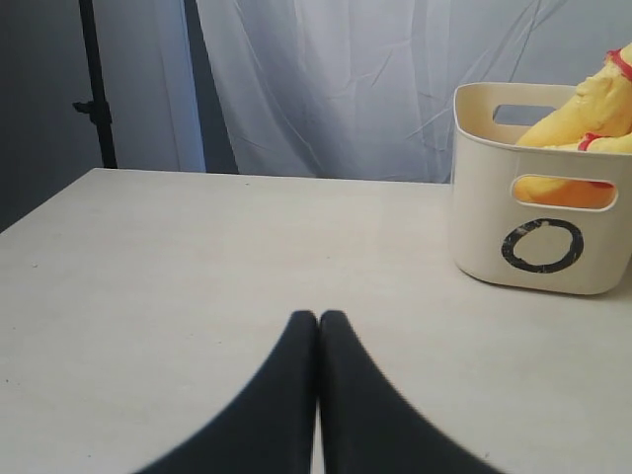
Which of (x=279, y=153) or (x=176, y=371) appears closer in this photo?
(x=176, y=371)

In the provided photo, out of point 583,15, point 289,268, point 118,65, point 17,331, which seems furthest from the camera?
point 118,65

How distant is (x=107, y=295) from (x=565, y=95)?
1.820 feet

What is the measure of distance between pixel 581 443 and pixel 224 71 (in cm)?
80.9

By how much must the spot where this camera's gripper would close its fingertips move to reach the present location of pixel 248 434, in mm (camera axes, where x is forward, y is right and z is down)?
(-52, -11, -2)

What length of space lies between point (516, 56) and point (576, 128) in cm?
29.1

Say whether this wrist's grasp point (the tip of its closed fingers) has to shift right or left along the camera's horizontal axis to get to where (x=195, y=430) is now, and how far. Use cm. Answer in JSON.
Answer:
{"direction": "left", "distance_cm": 8.3}

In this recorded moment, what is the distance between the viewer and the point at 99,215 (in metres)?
0.608

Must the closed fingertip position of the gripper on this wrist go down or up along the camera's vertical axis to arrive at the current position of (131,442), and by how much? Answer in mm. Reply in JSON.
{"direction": "down", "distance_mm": 118}

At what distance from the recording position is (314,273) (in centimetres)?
49.3

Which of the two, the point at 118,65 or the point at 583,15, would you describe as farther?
the point at 118,65

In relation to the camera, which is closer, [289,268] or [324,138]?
[289,268]

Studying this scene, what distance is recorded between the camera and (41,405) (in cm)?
35.1

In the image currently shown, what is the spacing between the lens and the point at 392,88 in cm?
78.9

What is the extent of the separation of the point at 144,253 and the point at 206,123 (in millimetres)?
597

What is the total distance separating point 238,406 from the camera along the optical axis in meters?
0.076

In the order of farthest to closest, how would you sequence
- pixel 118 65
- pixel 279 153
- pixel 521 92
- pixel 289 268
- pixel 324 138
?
pixel 118 65 > pixel 279 153 > pixel 324 138 > pixel 521 92 > pixel 289 268

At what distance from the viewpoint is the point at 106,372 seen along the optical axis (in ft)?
1.242

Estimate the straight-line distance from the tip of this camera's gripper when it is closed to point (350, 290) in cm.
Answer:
35.0

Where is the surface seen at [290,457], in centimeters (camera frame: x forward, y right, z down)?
(6.2, -0.3, 3.1)

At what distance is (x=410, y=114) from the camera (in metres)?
0.801

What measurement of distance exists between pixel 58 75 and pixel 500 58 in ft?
2.794

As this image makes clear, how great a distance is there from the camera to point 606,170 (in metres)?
0.383

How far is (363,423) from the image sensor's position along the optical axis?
7.1cm

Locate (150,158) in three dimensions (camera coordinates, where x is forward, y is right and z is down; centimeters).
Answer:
(115.2, -38.7, -13.2)

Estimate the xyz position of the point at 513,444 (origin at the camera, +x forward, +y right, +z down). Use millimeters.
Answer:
(320, 130, 150)

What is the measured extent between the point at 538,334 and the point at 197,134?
87.0 centimetres
